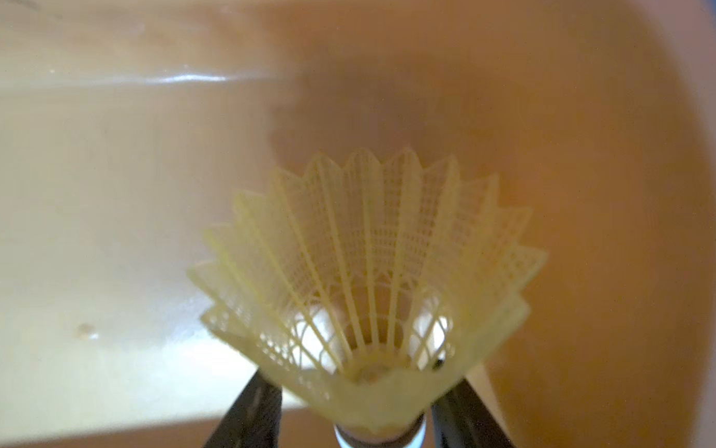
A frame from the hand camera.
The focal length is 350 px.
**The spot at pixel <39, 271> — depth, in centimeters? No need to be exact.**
around 9 cm

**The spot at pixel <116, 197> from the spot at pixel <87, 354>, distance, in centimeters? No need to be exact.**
around 5 cm

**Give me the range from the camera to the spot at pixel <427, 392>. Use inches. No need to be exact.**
around 3 in

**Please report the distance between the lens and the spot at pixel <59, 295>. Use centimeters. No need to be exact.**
around 10 cm

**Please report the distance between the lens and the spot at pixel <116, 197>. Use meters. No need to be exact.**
around 0.09 m

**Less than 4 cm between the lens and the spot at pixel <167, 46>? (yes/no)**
no

